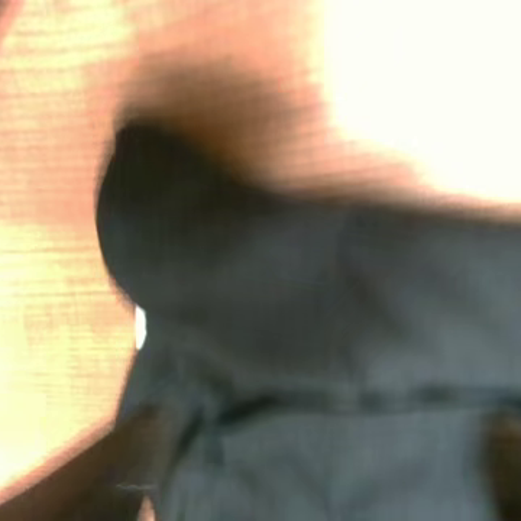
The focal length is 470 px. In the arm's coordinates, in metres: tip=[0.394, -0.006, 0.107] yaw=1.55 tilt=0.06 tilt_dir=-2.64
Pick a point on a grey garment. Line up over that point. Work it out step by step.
Grey garment: at (310, 297)
Spot straight below the gripper: (332, 237)
Offset right in the image: about -0.009 m
Offset up in the image: about -0.029 m
Image right, in the arm's axes = (cos(yaw), sin(yaw)) = (cos(1.55), sin(1.55)) = (0.021, 1.000)
Image up, in the arm's axes = (-sin(yaw), cos(yaw)) = (-1.000, 0.021)
Move = offset right * image right + offset up * image up = -0.009 * (0.021, 1.000) + (-0.029) * (-1.000, 0.021) = (0.029, -0.010) m
Goal = tip + move = (0.394, -0.006) + (0.029, -0.010) = (0.423, -0.016) m
Distance to move = sqrt(0.029^2 + (-0.010)^2) = 0.031 m
Lined up before moving (within 0.02 m)? 0.031 >= 0.02, so no
